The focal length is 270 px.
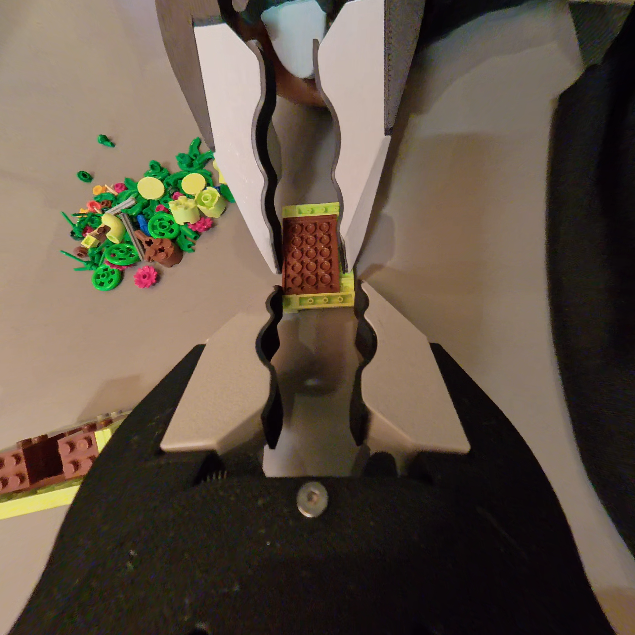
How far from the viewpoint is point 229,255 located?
0.17 metres

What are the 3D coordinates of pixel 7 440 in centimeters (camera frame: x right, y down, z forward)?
(-18.3, 7.3, 15.8)

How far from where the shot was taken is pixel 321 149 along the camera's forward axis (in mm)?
181

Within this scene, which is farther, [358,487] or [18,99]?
[18,99]

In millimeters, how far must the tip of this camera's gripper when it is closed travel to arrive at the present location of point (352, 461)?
91

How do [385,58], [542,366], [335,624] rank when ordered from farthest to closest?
[542,366], [385,58], [335,624]

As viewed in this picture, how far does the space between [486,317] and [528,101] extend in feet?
0.48

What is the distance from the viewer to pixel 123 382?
158mm

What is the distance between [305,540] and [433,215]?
16.9 cm

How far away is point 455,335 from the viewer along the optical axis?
0.14 metres

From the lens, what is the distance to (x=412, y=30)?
0.308 ft

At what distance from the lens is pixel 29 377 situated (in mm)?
166

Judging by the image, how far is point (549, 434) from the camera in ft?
0.42

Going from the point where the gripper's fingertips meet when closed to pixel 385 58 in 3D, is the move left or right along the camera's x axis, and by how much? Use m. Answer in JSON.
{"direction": "right", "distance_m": 0.025}

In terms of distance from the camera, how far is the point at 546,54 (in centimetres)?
17.7

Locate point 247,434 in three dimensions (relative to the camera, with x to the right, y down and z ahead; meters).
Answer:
(-0.017, 0.029, 0.067)

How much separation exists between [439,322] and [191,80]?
0.16 meters

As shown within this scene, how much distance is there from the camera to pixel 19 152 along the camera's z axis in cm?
21.3

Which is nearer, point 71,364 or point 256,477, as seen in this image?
point 256,477

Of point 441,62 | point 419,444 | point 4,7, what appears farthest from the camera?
point 4,7

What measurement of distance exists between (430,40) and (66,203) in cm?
28.9

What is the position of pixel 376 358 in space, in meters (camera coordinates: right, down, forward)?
(0.019, 0.013, 0.088)

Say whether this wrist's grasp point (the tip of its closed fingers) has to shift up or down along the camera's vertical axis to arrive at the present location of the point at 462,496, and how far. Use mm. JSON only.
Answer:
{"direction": "down", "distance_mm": 51}

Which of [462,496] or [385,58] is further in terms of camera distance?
[385,58]

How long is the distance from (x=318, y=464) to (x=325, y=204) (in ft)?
0.47

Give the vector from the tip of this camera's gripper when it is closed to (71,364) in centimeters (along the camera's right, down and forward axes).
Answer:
(-15.2, 4.4, 1.2)

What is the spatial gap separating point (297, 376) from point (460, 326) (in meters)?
0.09
